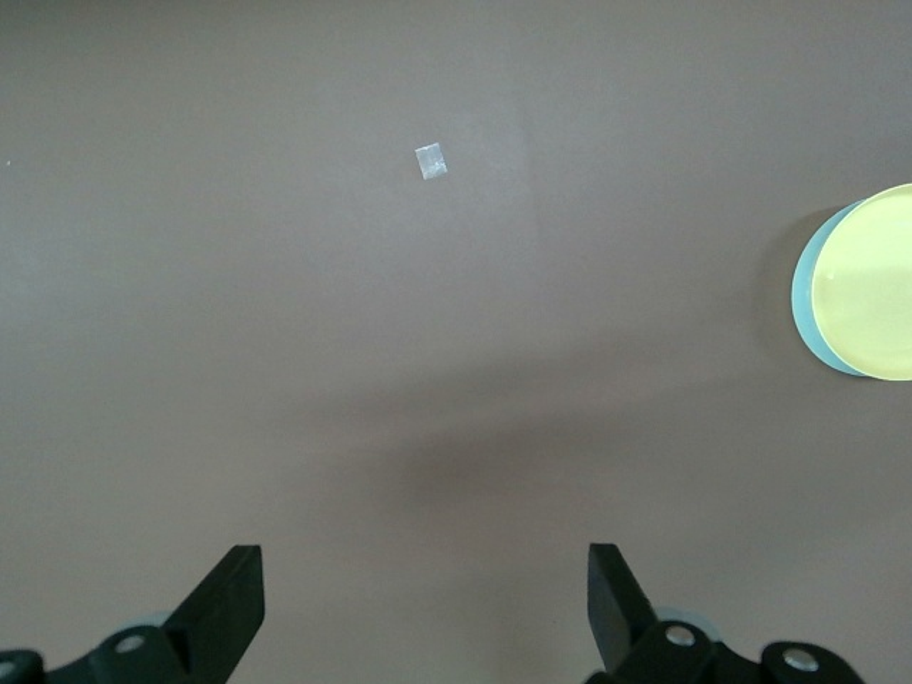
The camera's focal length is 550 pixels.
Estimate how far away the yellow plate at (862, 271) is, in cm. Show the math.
Actual span ≈ 15.9 cm
Opposite edges: (862, 203), (862, 371)
Apparent span = 371 - 203 = 168 px
Depth = focal length * actual span / apparent span = 550 * 15.9 / 168 = 52.1 cm
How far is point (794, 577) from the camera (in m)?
0.588
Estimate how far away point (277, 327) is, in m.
0.556
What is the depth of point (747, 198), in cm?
52.4
